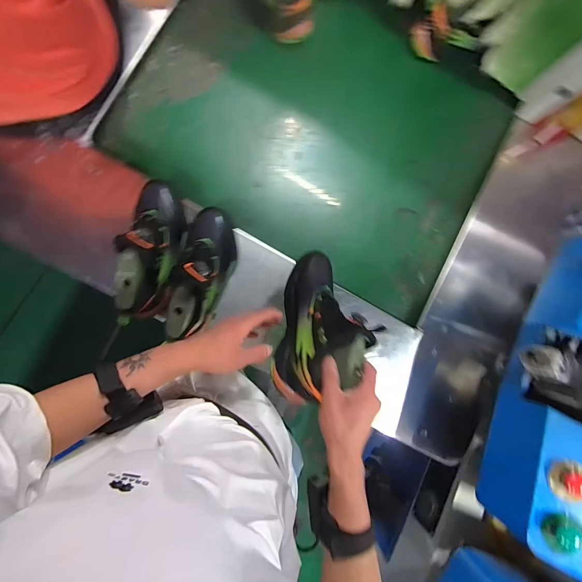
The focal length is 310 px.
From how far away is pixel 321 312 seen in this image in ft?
1.589

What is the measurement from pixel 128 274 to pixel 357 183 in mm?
546

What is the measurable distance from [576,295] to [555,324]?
6.7 centimetres

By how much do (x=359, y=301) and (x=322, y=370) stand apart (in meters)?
0.269

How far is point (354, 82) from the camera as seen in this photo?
2.378ft

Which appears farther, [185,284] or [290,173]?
[290,173]

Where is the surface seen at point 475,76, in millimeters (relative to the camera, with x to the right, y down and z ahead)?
(444, -515, 756)

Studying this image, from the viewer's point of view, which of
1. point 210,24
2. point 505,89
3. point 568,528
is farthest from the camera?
point 505,89

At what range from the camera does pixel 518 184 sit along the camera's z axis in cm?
82.6

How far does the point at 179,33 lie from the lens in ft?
2.122

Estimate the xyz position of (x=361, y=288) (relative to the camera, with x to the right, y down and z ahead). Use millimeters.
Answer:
(170, -6, 754)

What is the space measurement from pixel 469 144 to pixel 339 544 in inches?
33.58

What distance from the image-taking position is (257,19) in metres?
0.690

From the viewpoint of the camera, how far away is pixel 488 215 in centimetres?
88.5

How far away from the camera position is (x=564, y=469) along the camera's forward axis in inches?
19.22

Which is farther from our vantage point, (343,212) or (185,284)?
(343,212)

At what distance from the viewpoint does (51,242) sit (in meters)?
0.565

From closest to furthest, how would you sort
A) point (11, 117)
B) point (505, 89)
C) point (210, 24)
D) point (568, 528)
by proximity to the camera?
point (568, 528) → point (11, 117) → point (210, 24) → point (505, 89)

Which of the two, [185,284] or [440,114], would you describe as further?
[440,114]

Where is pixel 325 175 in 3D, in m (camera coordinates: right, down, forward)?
(0.083, -0.274, 0.749)

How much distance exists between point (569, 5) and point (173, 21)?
0.750m

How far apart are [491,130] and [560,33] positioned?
191mm

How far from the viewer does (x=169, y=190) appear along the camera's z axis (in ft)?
1.888
